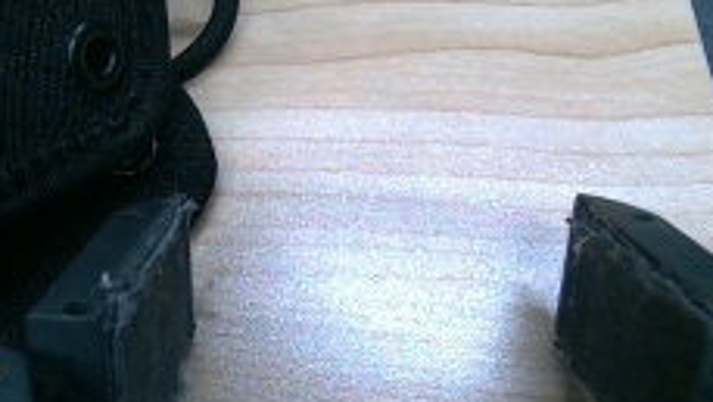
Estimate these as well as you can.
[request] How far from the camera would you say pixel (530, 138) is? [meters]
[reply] 0.129
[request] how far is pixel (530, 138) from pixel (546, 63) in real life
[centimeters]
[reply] 1.9
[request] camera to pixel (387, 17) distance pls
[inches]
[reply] 5.6
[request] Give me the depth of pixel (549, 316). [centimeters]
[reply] 11.2
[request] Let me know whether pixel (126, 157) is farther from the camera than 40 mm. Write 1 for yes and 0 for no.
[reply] 1
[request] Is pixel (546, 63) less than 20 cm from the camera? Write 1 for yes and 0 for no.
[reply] 1
